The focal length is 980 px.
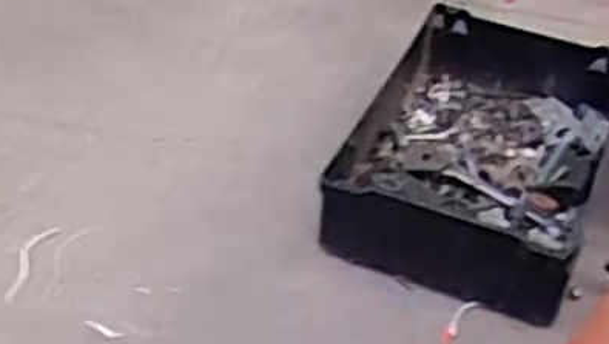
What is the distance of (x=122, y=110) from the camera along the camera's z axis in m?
0.992

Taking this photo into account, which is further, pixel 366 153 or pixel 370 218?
pixel 366 153

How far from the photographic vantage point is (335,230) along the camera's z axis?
2.666ft

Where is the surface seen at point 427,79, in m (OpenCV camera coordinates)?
(0.127, -0.095, 1.014)

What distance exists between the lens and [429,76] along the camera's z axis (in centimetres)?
102.2

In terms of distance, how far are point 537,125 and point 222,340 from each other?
15.72 inches

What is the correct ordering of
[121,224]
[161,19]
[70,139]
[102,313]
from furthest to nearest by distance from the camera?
1. [161,19]
2. [70,139]
3. [121,224]
4. [102,313]

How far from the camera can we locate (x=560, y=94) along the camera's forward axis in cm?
101.8

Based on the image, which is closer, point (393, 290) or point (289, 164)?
point (393, 290)

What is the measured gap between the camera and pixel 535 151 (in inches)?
36.92

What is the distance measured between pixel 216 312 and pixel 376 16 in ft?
1.645

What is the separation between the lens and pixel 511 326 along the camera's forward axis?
796mm

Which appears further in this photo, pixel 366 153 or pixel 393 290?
pixel 366 153

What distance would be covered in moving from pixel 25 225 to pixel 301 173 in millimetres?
261

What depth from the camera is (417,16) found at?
3.816ft

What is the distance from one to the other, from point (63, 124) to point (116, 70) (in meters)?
0.104

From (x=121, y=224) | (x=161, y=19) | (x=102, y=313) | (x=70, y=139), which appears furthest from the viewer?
(x=161, y=19)

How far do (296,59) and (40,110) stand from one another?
289 millimetres

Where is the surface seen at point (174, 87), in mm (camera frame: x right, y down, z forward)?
(-137, -90, 1033)

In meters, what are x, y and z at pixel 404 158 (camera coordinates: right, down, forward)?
(0.092, -0.013, 0.906)

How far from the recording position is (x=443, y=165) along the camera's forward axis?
90.1 cm

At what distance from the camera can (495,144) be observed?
948 mm

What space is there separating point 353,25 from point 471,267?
438 mm
